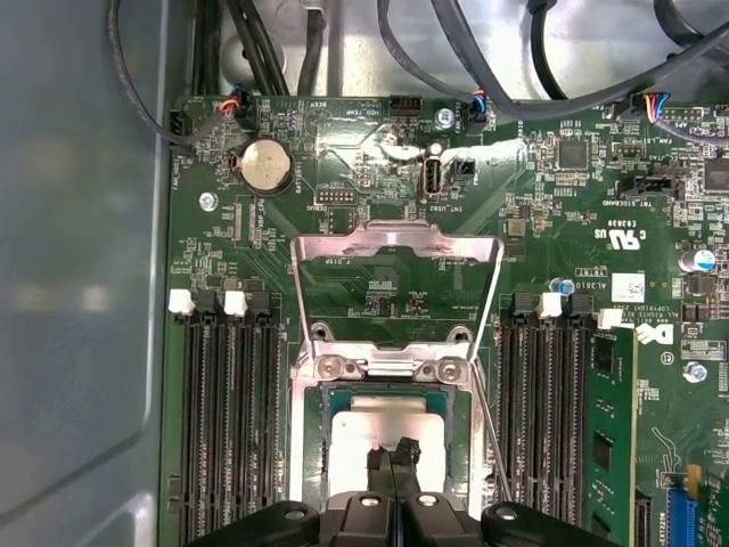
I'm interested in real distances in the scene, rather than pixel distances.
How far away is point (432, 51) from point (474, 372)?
0.14 meters

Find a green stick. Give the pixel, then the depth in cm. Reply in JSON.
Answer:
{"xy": [612, 433], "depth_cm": 15.6}

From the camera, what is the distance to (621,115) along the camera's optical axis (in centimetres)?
17.8

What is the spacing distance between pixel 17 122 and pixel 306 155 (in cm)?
9.9

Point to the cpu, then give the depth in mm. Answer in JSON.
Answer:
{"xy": [355, 442], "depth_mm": 171}

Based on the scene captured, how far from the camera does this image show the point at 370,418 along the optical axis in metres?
0.17

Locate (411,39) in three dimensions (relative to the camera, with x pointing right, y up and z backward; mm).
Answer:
(21, 106, -198)

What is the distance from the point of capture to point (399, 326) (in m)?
0.18

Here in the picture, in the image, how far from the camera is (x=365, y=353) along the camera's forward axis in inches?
6.81

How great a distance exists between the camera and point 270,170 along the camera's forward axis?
0.18 meters

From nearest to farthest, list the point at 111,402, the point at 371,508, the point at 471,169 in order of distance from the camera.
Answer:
the point at 371,508 < the point at 111,402 < the point at 471,169

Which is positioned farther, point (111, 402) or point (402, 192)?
point (402, 192)

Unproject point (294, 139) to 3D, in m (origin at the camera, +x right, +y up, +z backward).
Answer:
(-0.028, 0.057, -0.184)

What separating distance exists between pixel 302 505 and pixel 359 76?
17.1 cm

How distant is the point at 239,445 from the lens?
17.9 cm

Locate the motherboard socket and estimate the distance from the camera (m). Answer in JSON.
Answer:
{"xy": [305, 457], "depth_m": 0.179}

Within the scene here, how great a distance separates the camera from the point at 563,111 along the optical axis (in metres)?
0.17

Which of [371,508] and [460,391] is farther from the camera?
[460,391]

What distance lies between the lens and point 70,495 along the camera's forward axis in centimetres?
13.0

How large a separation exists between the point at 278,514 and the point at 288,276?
101mm
